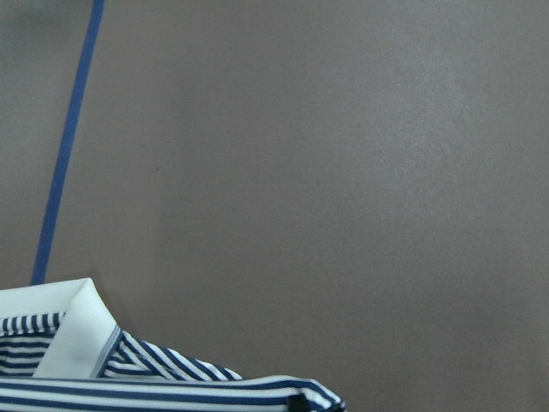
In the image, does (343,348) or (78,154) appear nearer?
(343,348)

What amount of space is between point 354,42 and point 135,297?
0.228 m

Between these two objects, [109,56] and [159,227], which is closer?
[159,227]

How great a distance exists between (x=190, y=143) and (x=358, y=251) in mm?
135

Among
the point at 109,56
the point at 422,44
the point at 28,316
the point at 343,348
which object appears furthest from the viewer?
the point at 109,56

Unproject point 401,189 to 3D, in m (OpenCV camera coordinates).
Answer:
(0.079, -0.010, 0.249)

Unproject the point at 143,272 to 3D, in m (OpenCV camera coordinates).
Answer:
(-0.085, 0.044, 0.257)

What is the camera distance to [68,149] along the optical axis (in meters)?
0.289

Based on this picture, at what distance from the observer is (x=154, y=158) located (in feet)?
0.910

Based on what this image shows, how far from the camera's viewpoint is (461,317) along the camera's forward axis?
0.738 feet

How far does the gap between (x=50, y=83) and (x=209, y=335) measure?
0.229 m

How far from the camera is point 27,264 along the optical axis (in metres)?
0.269

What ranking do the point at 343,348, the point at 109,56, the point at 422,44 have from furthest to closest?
the point at 109,56 → the point at 422,44 → the point at 343,348

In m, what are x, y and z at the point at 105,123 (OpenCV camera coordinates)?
(-0.125, -0.060, 0.290)

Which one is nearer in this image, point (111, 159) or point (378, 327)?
point (378, 327)

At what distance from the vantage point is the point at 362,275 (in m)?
0.238

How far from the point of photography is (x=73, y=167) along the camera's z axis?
0.932 ft

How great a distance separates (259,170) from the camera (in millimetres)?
264

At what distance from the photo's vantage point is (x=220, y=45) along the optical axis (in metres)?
0.294

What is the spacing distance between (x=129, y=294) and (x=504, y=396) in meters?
0.226

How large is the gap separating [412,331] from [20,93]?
0.329m

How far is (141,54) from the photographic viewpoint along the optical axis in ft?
0.991

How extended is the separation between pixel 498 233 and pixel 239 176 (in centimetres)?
16.3
